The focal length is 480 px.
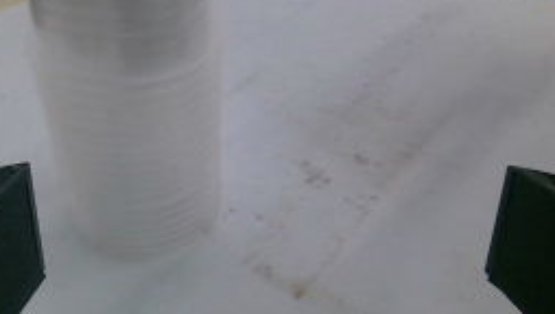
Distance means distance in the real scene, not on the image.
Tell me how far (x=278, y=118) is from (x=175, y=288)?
5.41 inches

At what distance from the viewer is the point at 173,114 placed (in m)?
0.165

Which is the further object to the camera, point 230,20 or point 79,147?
point 230,20

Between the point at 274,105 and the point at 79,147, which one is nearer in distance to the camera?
the point at 79,147

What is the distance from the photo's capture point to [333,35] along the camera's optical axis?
40.0 cm

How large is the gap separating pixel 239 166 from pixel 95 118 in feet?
0.356

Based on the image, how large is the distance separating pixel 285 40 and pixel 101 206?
243mm

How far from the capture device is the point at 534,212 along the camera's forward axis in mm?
92

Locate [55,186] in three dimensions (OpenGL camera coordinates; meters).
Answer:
(-0.114, -0.015, -0.232)

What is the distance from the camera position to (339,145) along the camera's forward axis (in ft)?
0.925

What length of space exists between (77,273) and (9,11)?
12.05 inches

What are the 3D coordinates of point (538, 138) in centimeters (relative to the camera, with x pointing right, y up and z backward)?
(15.6, 1.1, -30.6)

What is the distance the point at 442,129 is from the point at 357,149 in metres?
0.061

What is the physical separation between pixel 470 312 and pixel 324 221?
0.072 metres

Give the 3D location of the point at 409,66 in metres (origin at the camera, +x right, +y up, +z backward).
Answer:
(0.096, 0.066, -0.366)

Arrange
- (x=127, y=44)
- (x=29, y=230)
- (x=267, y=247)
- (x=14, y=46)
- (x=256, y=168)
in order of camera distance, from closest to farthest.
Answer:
(x=29, y=230), (x=127, y=44), (x=267, y=247), (x=256, y=168), (x=14, y=46)

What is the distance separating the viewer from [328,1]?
0.460m

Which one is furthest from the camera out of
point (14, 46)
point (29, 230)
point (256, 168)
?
point (14, 46)

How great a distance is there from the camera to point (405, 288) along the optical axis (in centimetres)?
20.5

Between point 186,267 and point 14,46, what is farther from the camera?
point 14,46

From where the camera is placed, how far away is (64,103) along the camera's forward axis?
0.160 m

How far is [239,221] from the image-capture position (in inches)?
8.89

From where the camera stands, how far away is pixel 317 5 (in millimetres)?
448
